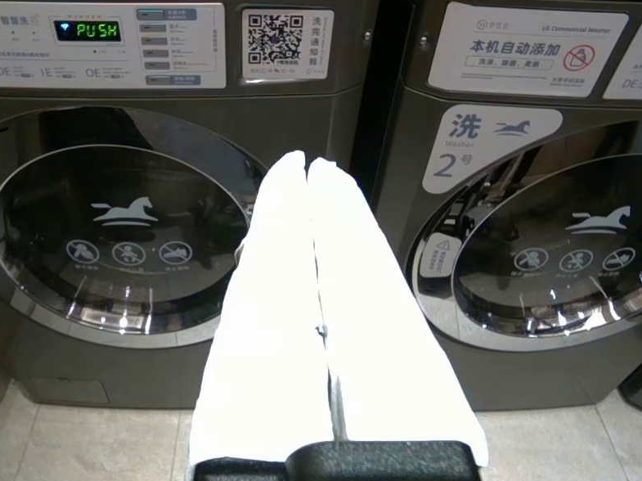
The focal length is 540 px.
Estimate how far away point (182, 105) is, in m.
0.65
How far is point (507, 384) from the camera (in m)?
1.16
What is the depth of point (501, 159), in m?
0.72
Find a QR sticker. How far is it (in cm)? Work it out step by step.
Position in the image: (287, 34)
Edge pixels: (246, 43), (330, 44)
Size in pixels = √((330 - 246)² + (44 - 43)²) = 84 px
Real size ≈ 9.5 cm
Depth = focal length · real size / size in pixels = 540 · 9.5 / 84 = 61.1 cm
